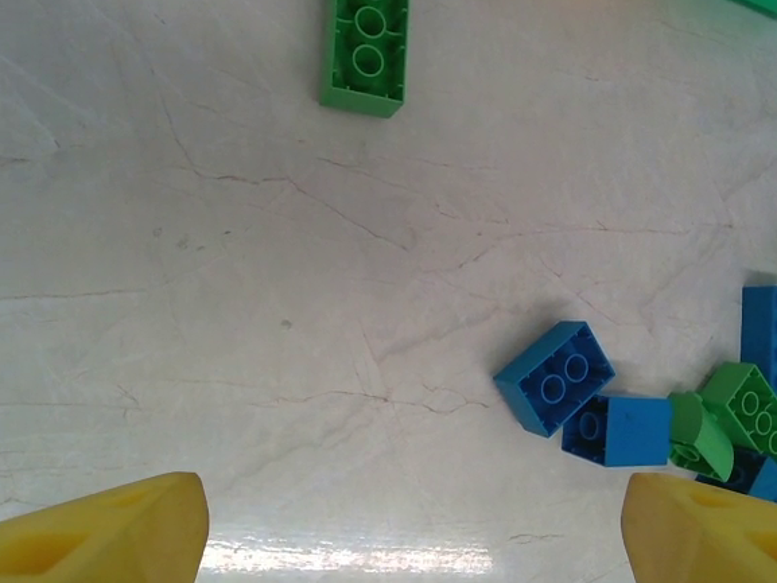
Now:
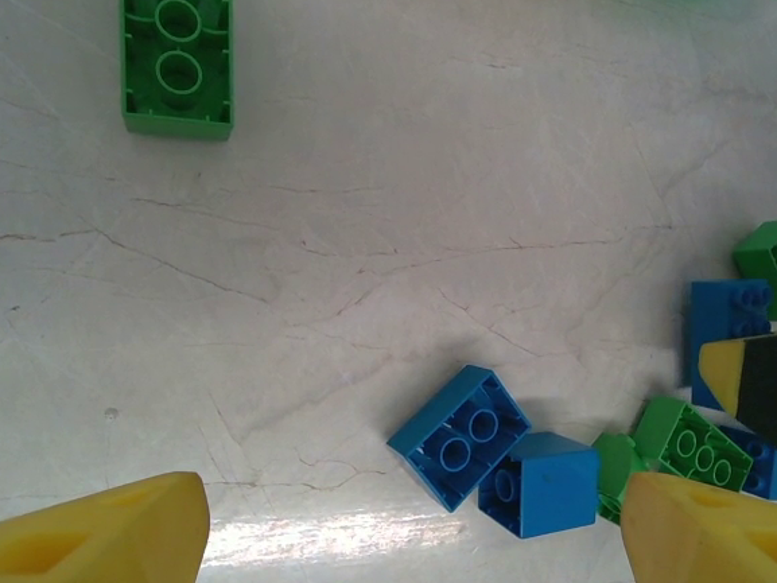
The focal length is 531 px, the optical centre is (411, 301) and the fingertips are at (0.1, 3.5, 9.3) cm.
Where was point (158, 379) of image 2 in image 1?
[322, 302]
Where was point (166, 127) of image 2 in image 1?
[352, 102]
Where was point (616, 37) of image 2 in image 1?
[688, 62]
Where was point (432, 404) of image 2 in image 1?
[530, 351]
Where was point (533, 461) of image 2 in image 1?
[619, 400]
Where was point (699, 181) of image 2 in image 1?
[757, 189]
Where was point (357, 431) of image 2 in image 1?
[469, 367]
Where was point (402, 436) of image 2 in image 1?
[506, 373]
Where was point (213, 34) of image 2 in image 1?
[391, 35]
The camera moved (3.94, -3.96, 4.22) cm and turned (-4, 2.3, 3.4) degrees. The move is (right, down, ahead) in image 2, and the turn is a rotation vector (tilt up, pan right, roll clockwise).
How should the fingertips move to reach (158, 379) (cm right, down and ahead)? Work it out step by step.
In image 1: (322, 302)
Lens distortion: small
With the camera's turn undone = (322, 302) rotated by (4, -2.3, -3.4) degrees = (299, 271)
Disparity in x = 299 − 158 = 141 px
Pixels from centre = 299 − 411 = -112 px
Depth = (focal length × move right − pixels from centre × move ahead) ÷ disparity = (531 × 3.94 − (-112) × 4.22) ÷ 141 = (2092.14 − (-472.64)) ÷ 141 = 2564.78 ÷ 141 = 18.2 cm
Right of the camera = (x − centre x) × depth ÷ focal length = (158 − 411) × 18.2 ÷ 531 = -8.7 cm
Down from the camera = (y − centre y) × depth ÷ focal length = (379 − 301) × 18.2 ÷ 531 = 2.7 cm
Offset = (right, down, depth) − fingertips = (-8.7, 2.7, 18.2) − (0.1, 3.5, 9.3) = (-8.8, -0.8, 8.9) cm
Would closing now pinch that exact spot? no
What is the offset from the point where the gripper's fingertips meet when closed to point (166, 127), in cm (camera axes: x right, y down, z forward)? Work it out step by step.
In image 1: (352, 102)
Lens distortion: small
With the camera's turn undone = (352, 102) rotated by (4, -2.3, -3.4) degrees = (315, 62)
Disparity in x = 315 − 166 = 149 px
Pixels from centre = 315 − 411 = -96 px
Depth = (focal length × move right − pixels from centre × move ahead) ÷ disparity = (531 × 3.94 − (-96) × 4.22) ÷ 149 = (2092.14 − (-405.12)) ÷ 149 = 2497.26 ÷ 149 = 16.8 cm
Right of the camera = (x − centre x) × depth ÷ focal length = (166 − 411) × 16.8 ÷ 531 = -7.8 cm
Down from the camera = (y − centre y) × depth ÷ focal length = (127 − 301) × 16.8 ÷ 531 = -5.5 cm
Offset = (right, down, depth) − fingertips = (-7.8, -5.5, 16.8) − (0.1, 3.5, 9.3) = (-7.9, -9.0, 7.5) cm
Would closing now pinch that exact spot? no
